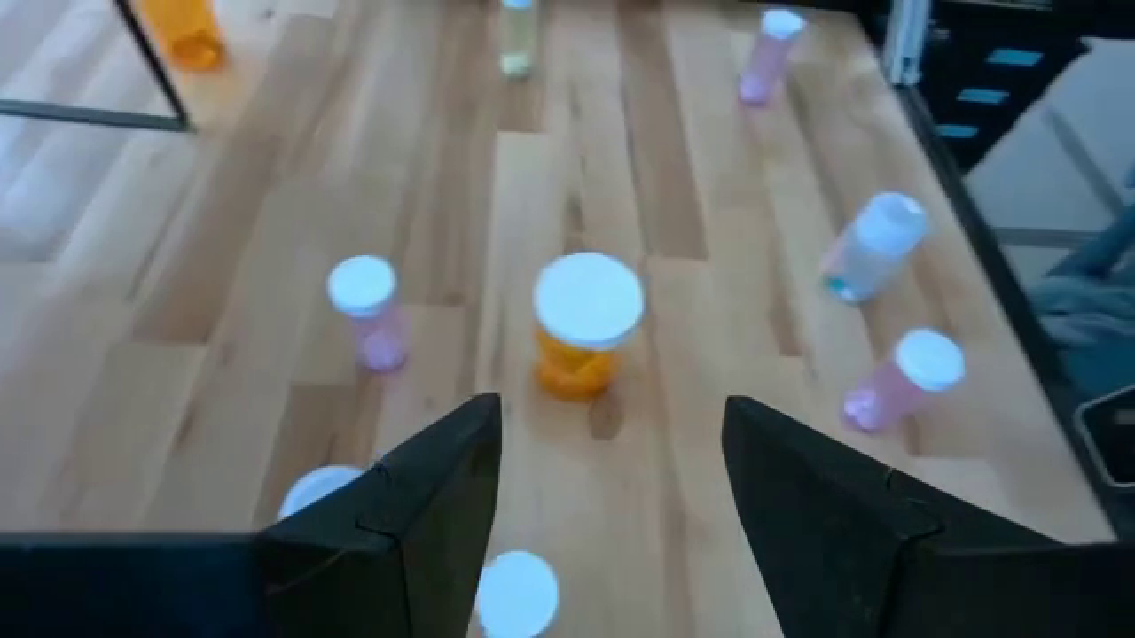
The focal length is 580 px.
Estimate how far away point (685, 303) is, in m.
0.323
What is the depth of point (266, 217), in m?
0.325
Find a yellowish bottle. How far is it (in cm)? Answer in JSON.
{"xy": [515, 34], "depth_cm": 39.2}
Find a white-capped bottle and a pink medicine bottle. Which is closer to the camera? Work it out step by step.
White-capped bottle: pixel (889, 229), depth: about 29.1 cm
Pink medicine bottle: pixel (786, 32), depth: about 37.7 cm
Comparison: 29.1 < 37.7
Closer to the camera: white-capped bottle
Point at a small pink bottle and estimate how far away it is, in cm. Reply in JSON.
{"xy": [919, 373], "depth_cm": 24.4}
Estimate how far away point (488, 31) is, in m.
0.443
